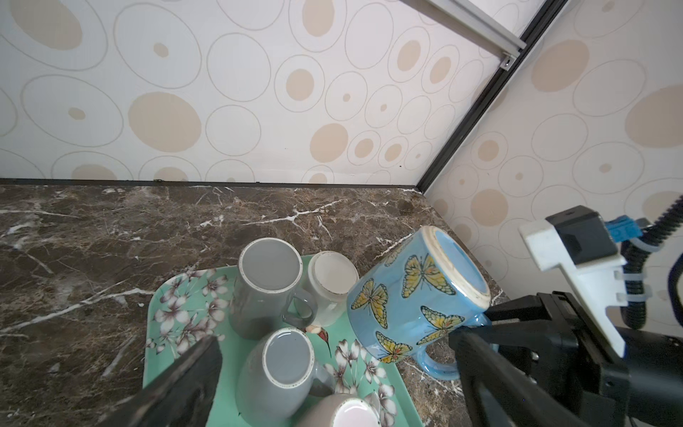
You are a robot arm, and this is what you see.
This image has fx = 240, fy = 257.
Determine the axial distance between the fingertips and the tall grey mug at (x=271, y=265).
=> Around 166 mm
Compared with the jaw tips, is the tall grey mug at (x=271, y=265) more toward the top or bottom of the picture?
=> Top
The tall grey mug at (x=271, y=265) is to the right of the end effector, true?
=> No
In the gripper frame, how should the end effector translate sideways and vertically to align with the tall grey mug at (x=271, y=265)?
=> Left 80 mm; down 94 mm
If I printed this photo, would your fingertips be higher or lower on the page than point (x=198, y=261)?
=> Lower
